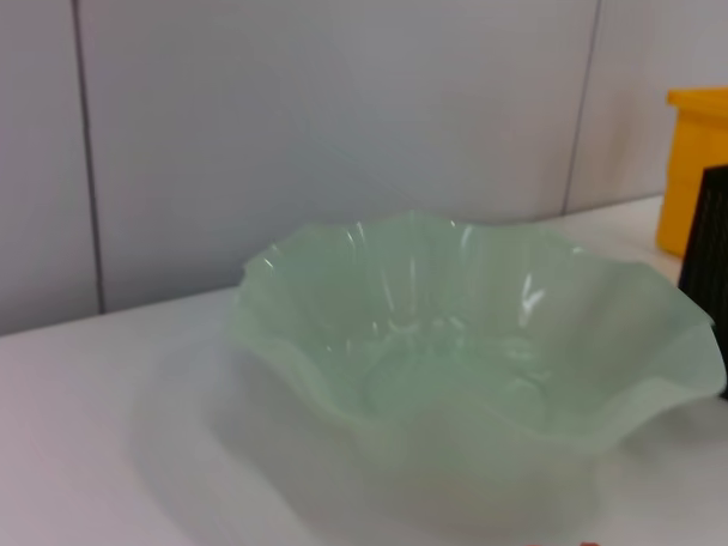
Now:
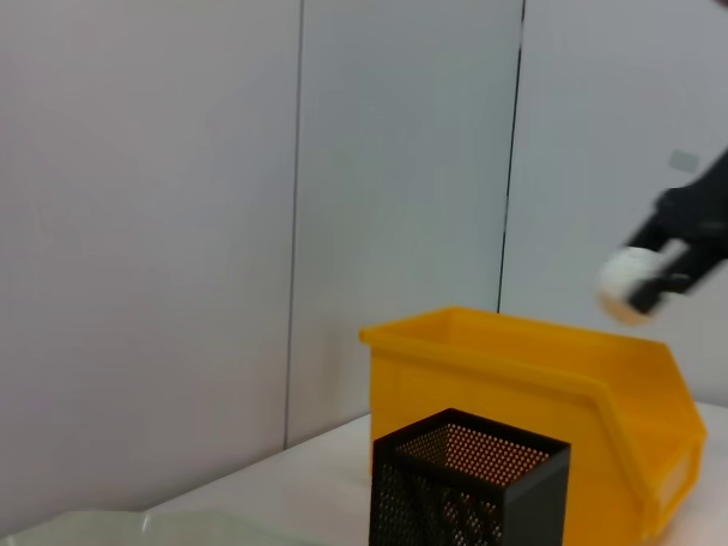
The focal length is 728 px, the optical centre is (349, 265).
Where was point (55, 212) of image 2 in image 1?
out of view
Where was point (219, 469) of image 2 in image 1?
[502, 222]
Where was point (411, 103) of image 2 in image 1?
out of view
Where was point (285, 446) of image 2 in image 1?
[564, 212]
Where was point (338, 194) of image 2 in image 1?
out of view
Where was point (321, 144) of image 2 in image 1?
out of view
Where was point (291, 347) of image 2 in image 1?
[583, 115]
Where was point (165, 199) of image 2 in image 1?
out of view
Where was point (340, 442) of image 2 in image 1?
[620, 216]
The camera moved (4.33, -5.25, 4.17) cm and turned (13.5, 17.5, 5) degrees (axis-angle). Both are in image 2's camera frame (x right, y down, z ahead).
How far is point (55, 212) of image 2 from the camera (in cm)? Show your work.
Match in image 1: out of view, so can't triangulate
Estimated depth ≈ 43.9 cm
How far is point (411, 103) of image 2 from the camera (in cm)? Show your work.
Match in image 1: out of view, so can't triangulate
Estimated depth ≈ 71.9 cm
